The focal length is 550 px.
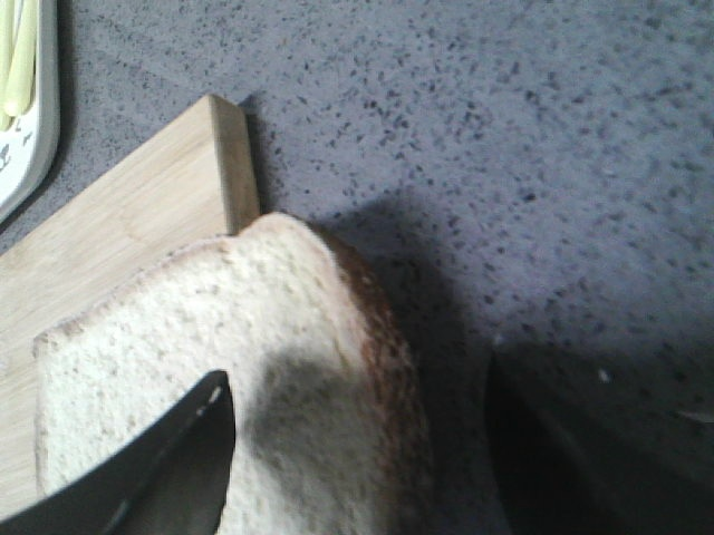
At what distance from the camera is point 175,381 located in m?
0.149

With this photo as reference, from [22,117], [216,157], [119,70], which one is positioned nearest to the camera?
[216,157]

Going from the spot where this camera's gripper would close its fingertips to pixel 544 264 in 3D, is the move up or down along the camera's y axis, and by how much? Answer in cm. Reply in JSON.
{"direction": "up", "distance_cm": 3.0}

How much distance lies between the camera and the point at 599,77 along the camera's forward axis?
13.1 cm

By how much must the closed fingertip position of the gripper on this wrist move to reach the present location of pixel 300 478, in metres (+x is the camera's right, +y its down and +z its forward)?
(-0.014, 0.016, 0.003)

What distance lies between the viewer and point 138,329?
0.164m

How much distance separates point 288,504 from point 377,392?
3.3cm

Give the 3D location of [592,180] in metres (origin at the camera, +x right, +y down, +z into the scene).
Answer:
(0.055, -0.017, 0.127)

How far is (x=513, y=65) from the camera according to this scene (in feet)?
0.478

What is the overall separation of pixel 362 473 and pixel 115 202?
159 mm

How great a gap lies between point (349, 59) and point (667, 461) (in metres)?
0.143

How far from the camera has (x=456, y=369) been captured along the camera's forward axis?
137mm

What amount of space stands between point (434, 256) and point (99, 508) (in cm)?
10.0

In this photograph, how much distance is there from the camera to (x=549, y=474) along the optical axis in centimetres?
8.2

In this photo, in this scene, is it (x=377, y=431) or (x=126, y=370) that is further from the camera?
(x=126, y=370)

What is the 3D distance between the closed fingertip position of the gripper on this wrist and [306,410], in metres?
0.015

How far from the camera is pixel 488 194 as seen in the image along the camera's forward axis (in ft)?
0.466

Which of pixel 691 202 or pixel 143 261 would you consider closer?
pixel 691 202

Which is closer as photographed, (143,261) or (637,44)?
(637,44)

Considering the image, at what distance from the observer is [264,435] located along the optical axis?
0.127 metres

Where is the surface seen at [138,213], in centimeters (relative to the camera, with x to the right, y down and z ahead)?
(-8.1, -1.6, 20.9)

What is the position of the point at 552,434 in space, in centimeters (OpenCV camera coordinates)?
(3.0, 2.7, 8.2)

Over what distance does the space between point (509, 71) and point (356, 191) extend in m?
0.054

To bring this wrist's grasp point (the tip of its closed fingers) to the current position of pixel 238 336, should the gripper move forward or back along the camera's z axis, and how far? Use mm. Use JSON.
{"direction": "forward", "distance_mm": 22}

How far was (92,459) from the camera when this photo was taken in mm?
166

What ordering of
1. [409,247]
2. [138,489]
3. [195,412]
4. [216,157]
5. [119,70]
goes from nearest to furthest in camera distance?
[138,489], [195,412], [409,247], [216,157], [119,70]

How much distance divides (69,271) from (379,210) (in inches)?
5.71
